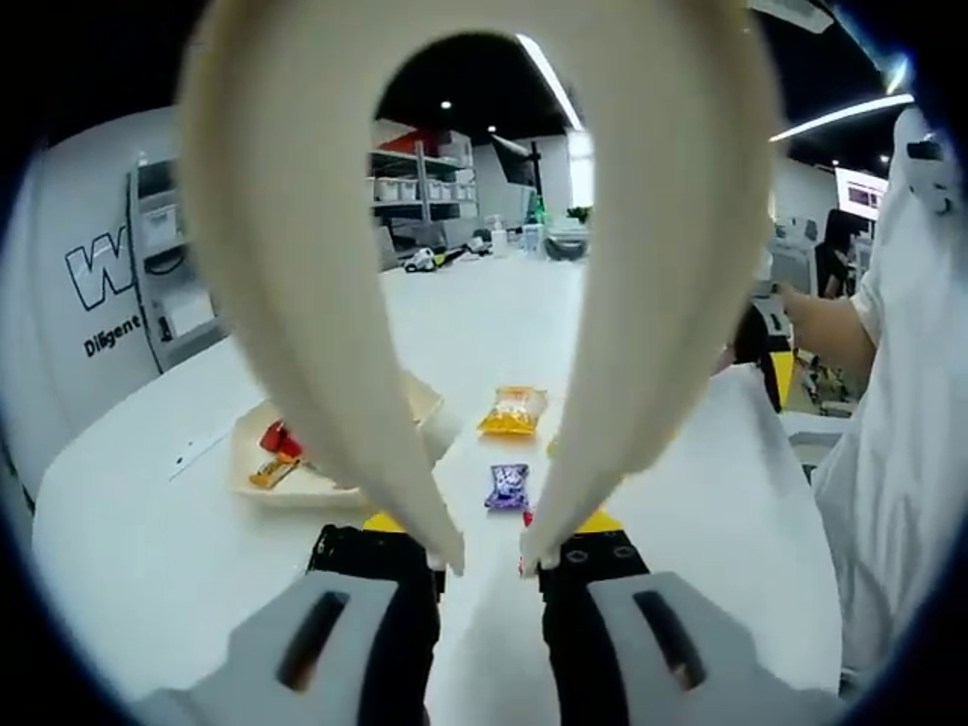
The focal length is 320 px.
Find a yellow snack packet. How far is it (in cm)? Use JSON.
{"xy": [513, 410], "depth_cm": 26.2}
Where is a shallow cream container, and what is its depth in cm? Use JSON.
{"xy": [250, 454], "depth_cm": 22.4}
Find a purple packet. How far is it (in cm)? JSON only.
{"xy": [505, 486], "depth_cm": 19.8}
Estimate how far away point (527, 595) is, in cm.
13.3
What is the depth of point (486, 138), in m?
3.957
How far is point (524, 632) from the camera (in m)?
0.113
